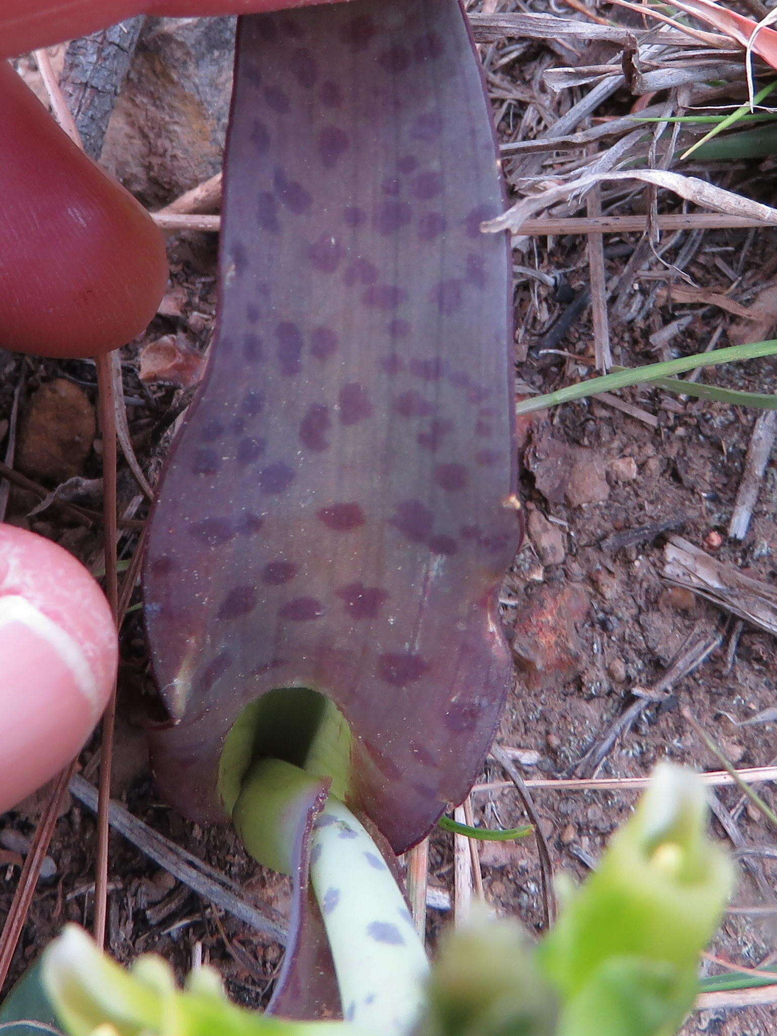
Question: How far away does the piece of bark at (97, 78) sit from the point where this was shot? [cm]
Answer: about 13.4 centimetres

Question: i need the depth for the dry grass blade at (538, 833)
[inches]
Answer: about 4.7 inches

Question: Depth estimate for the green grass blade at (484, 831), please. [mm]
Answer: about 116 millimetres

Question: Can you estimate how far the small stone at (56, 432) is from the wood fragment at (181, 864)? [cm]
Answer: about 4.7 centimetres

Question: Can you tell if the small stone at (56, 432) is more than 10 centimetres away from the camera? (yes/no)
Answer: yes

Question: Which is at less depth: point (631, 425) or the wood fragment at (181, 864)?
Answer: the wood fragment at (181, 864)

